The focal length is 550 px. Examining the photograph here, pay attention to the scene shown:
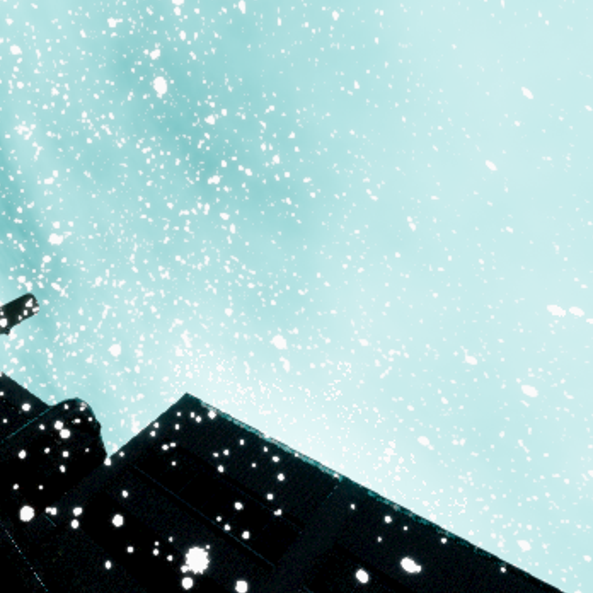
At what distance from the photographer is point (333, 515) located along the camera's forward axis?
63.3ft

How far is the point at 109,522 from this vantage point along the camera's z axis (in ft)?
63.5

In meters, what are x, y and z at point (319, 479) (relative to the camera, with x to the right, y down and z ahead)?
(0.66, 6.60, 20.78)

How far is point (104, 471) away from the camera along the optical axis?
21.0 meters

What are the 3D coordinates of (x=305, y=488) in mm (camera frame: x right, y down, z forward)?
(162, 6824, 20472)

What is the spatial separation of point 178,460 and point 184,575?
480 cm

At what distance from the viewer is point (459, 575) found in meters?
17.8

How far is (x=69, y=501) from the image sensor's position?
19.8 metres

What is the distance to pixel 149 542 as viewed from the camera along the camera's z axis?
61.3 ft

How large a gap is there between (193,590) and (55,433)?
970 cm

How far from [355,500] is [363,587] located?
2783 mm

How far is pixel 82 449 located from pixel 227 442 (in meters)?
6.09

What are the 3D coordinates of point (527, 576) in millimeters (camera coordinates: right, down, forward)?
(6413, 7972, 17595)

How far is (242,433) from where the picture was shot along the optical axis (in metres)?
22.8

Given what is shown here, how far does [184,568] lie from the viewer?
52.0 feet

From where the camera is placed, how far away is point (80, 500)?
19.9 m
